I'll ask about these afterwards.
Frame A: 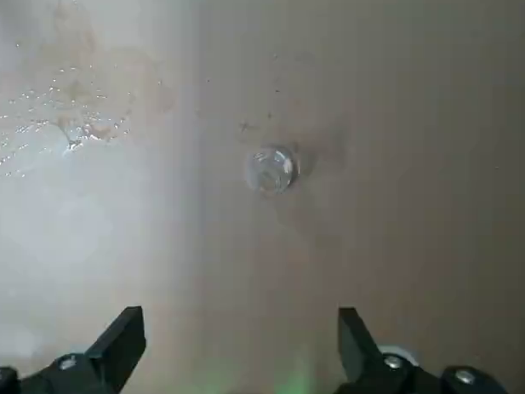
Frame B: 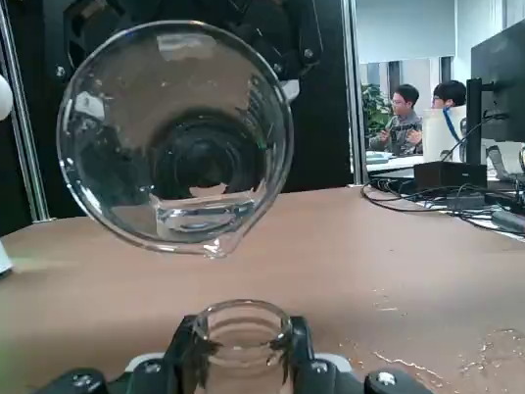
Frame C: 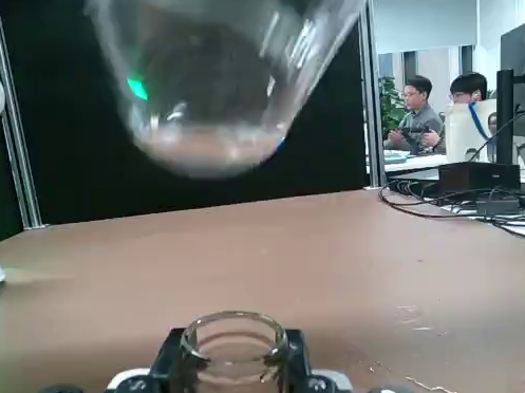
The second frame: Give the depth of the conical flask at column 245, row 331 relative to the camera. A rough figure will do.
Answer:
16 centimeters.
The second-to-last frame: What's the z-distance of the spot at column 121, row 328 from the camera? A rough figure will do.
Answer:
47 centimeters.
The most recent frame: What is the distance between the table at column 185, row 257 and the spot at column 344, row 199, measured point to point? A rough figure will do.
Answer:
64 centimeters.
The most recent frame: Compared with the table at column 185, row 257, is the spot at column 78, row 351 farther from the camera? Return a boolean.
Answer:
False
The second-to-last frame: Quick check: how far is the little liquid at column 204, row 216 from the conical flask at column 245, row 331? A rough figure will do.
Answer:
7 centimeters.
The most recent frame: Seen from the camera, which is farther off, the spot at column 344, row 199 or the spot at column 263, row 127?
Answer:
The spot at column 344, row 199.
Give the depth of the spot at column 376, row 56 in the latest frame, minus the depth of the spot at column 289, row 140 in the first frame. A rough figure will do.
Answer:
77 centimeters.
